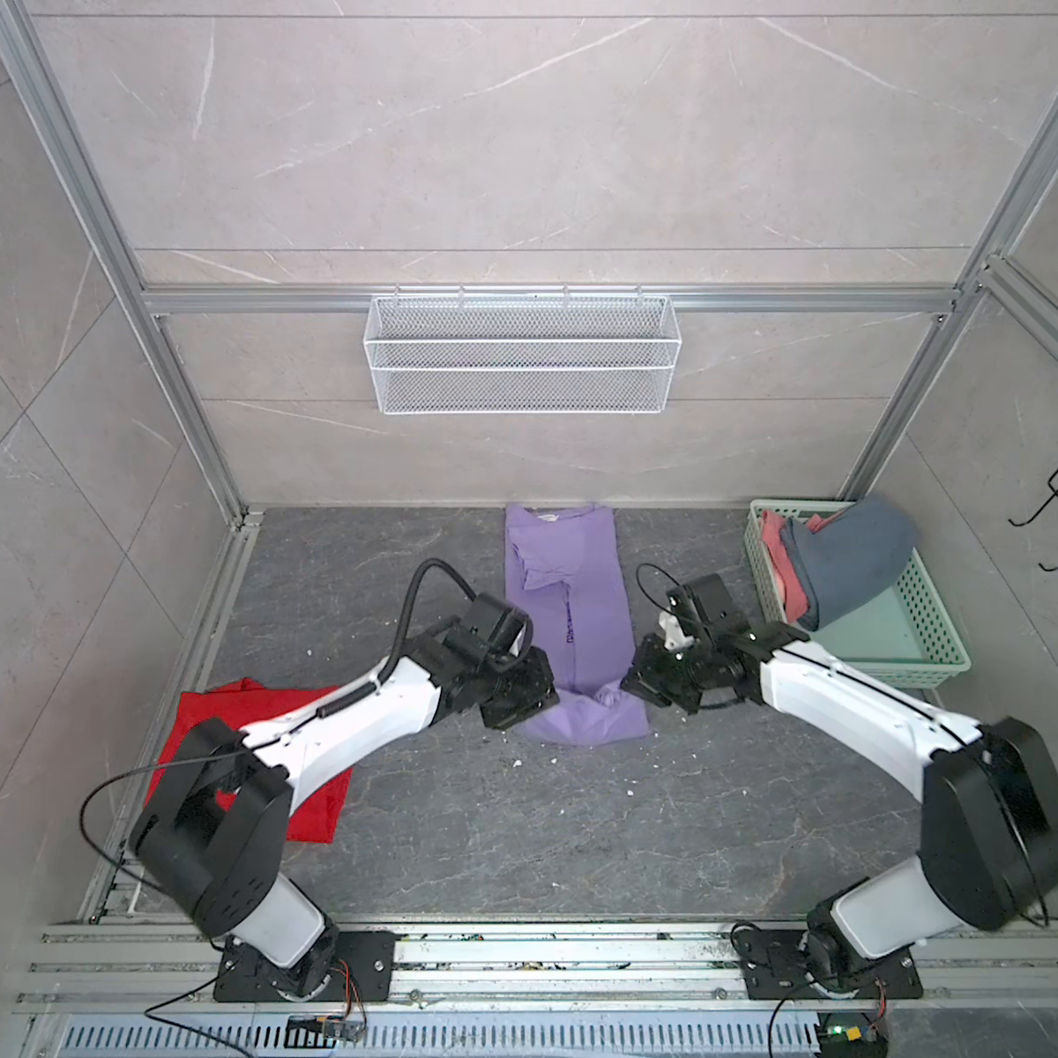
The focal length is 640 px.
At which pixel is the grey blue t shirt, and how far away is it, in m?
(853, 561), 1.014 m
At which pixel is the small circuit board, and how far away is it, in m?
(300, 1029), 0.735 m
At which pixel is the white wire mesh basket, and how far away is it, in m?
(557, 368), 0.950 m
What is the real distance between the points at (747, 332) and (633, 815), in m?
0.74
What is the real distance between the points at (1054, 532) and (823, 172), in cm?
54.1
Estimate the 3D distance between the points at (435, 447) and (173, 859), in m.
0.83
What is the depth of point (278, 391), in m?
1.07
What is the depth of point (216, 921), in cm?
44.4
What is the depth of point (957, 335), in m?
0.96
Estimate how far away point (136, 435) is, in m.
0.96
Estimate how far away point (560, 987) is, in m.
0.74
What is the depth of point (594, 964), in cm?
76.2
